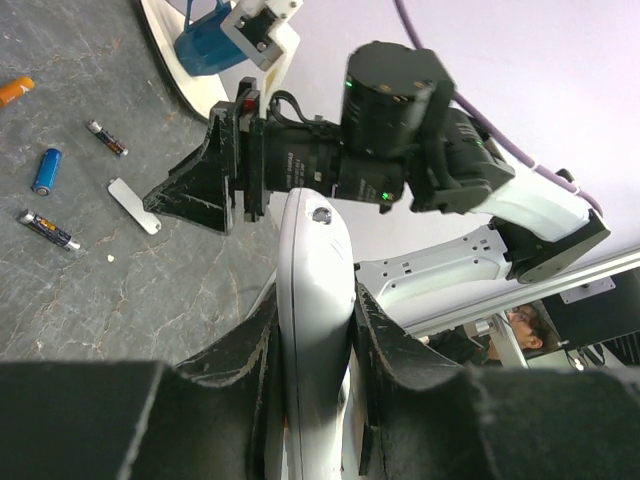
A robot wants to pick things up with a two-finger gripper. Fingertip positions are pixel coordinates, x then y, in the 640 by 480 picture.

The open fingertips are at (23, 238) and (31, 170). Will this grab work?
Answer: No

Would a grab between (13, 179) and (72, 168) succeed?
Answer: No

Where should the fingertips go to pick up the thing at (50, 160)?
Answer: [[40, 211], [45, 135]]

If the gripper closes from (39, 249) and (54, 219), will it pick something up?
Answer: Yes

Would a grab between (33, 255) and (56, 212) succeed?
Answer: Yes

